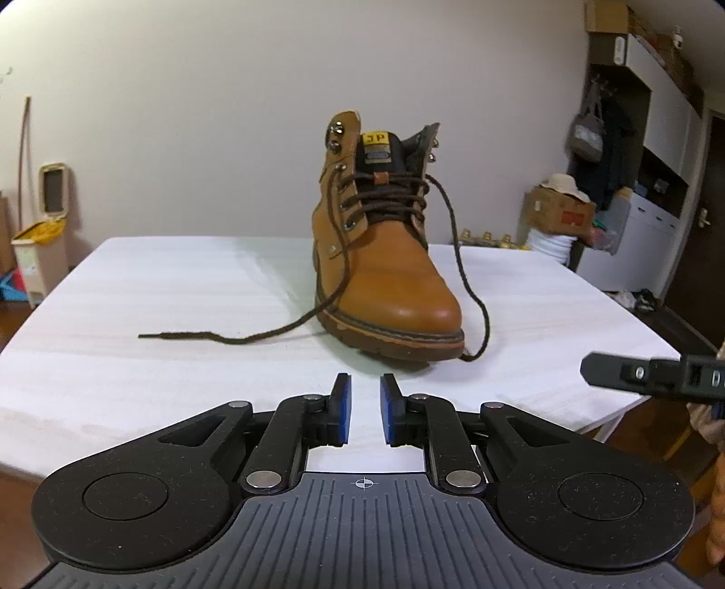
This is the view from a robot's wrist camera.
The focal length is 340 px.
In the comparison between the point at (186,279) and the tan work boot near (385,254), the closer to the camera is the tan work boot near (385,254).
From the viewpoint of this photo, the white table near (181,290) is 0.310 meters away.
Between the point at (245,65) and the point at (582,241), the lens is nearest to the point at (245,65).
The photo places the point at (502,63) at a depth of 1.460 meters.
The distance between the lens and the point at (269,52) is 1.185 meters.
